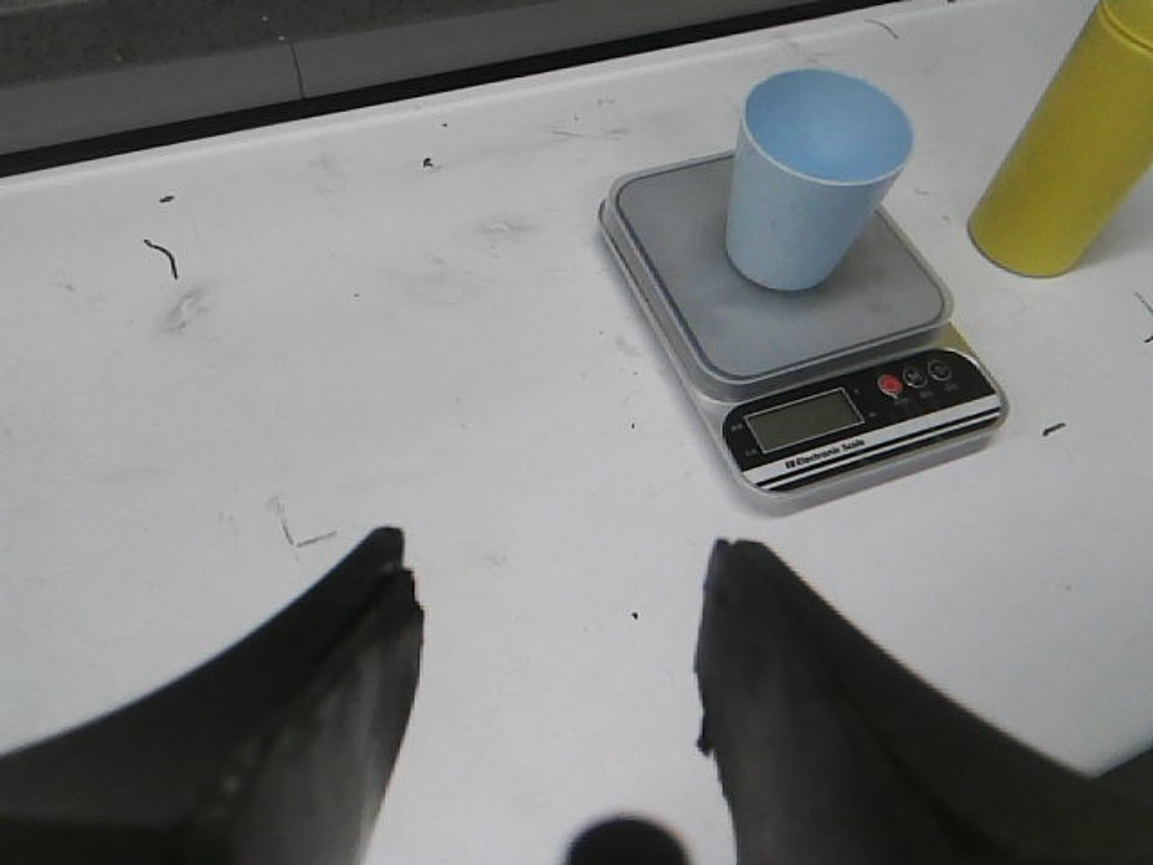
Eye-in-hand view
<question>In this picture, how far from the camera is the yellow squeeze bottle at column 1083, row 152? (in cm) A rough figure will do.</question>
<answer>about 45 cm</answer>
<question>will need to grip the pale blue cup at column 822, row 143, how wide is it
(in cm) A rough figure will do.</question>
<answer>about 7 cm</answer>
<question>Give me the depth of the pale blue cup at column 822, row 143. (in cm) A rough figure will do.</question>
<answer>about 43 cm</answer>
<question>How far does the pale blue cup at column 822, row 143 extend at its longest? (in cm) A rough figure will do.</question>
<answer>about 10 cm</answer>
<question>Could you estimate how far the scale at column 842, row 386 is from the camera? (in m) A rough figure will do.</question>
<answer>about 0.43 m</answer>
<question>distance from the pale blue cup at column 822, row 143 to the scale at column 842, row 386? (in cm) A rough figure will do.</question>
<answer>about 12 cm</answer>
